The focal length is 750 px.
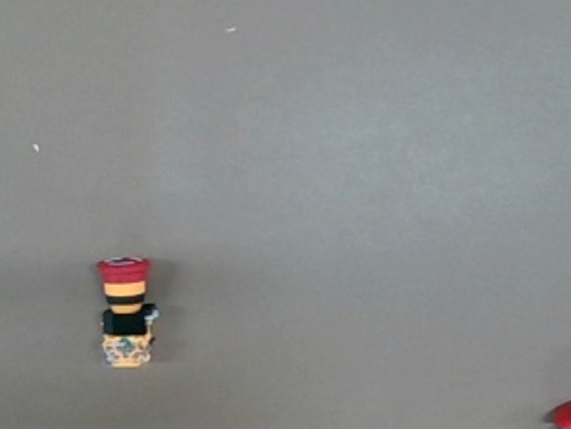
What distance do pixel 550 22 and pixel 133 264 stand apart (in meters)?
0.349

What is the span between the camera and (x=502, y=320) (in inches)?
22.12

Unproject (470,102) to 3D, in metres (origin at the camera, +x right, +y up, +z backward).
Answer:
(0.135, 0.080, -0.559)

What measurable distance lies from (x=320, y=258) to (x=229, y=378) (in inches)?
4.51

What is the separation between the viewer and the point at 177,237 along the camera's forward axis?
0.559m

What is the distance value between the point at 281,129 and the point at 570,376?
0.949 ft

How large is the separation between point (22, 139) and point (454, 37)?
32.6 centimetres

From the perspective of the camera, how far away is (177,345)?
560mm

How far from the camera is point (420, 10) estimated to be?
558mm

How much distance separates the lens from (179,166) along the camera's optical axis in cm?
55.8

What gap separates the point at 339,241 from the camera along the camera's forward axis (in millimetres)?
560

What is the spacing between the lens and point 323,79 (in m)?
0.558

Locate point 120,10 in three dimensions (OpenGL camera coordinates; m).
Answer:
(-0.120, 0.146, -0.556)

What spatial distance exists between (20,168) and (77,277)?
9.1 cm

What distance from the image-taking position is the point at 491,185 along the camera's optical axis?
0.560 metres

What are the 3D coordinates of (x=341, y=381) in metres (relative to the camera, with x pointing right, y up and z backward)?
(0.043, -0.129, -0.562)

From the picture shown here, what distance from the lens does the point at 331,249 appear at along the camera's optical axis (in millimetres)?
560

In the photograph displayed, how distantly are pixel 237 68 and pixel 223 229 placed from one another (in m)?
0.118
